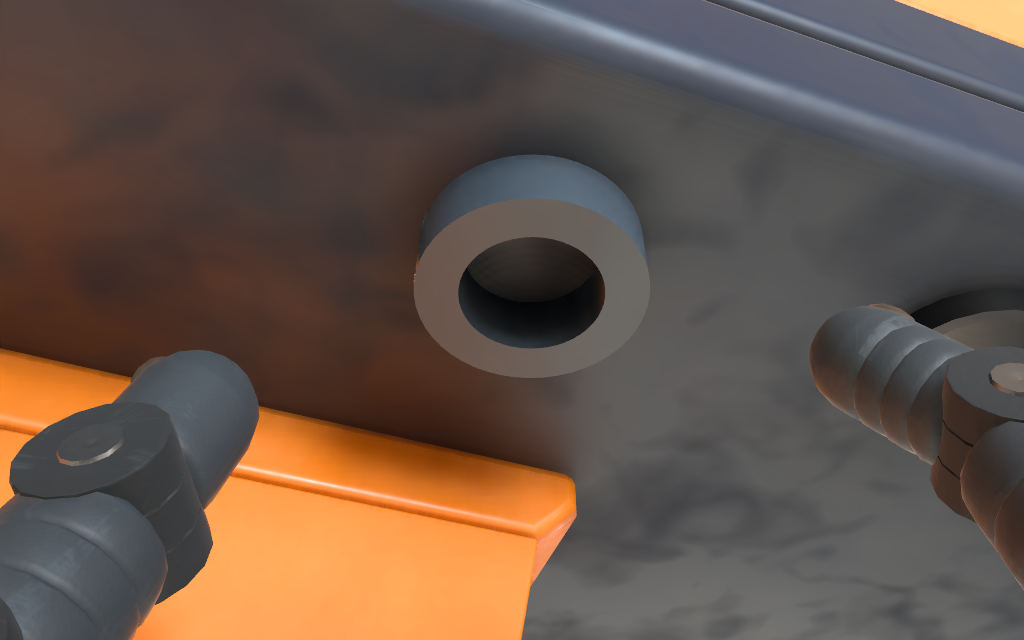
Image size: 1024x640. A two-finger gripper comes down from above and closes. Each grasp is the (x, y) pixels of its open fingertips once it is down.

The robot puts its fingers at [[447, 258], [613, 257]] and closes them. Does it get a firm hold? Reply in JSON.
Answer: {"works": false, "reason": "too_narrow"}

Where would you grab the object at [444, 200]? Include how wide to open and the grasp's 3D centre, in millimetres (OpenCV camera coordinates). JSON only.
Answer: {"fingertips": [[369, 260], [693, 255]], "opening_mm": 69, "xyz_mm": [4, -13, 196]}

